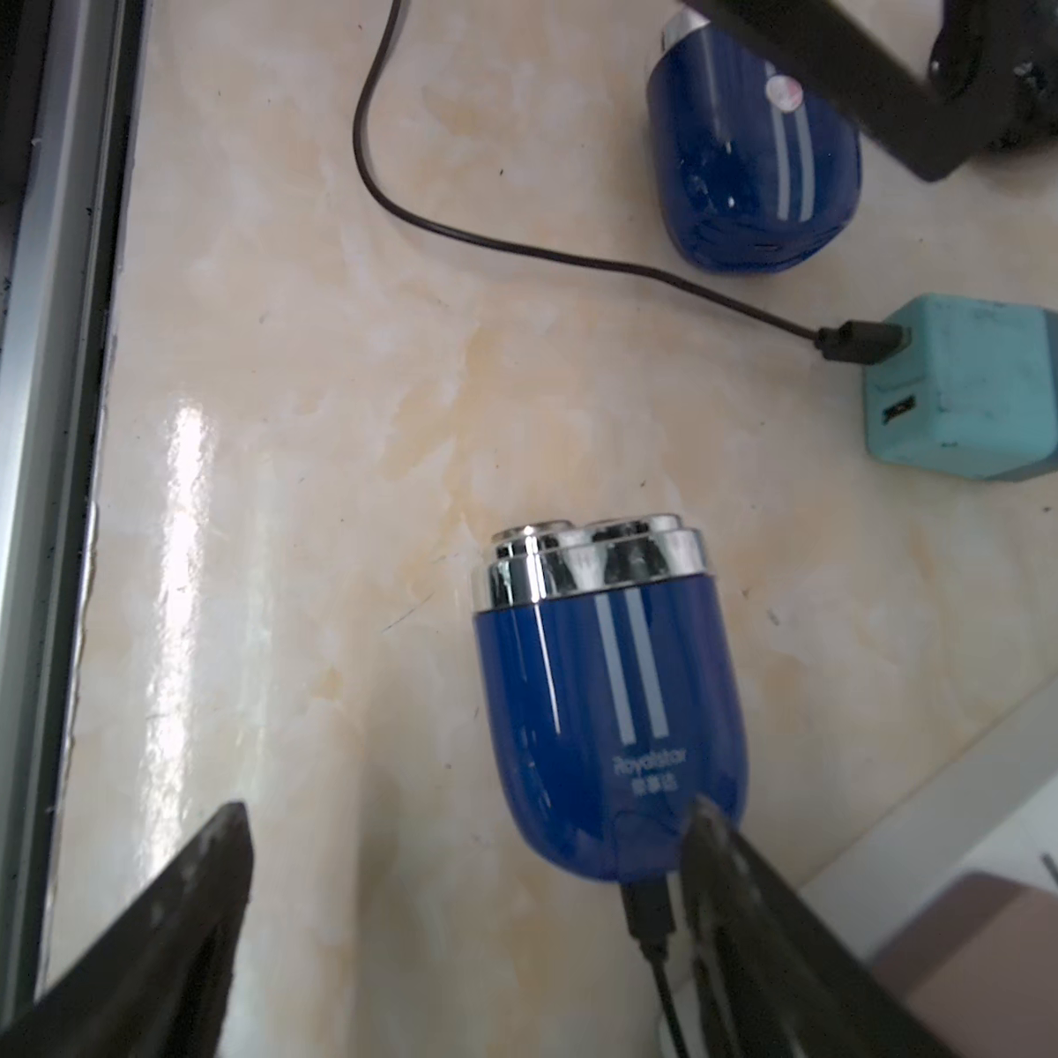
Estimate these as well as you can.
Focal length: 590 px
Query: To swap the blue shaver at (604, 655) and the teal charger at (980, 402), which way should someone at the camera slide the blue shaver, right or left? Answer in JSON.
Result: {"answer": "right"}
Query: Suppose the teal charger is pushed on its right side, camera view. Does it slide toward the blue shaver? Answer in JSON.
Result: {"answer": "yes"}
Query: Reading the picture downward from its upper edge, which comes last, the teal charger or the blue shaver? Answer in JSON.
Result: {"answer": "the blue shaver"}
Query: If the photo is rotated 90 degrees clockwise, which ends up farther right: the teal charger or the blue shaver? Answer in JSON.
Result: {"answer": "the teal charger"}
